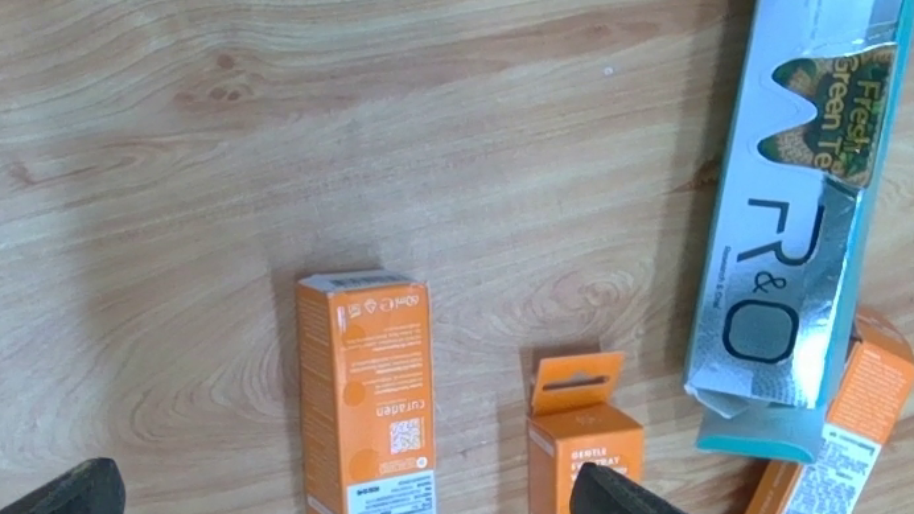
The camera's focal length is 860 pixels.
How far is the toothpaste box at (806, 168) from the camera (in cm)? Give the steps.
Actual size ≈ 5.2 cm
Edges: (728, 153), (877, 183)
Apparent size = √((877 − 728)² + (183 − 153)²) = 152 px
Distance from the camera = focal length × actual size ÷ apparent size = 860 × 5.2 ÷ 152 = 29.4 cm
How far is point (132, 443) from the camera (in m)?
0.314
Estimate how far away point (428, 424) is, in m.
0.305
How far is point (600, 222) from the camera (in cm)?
34.0
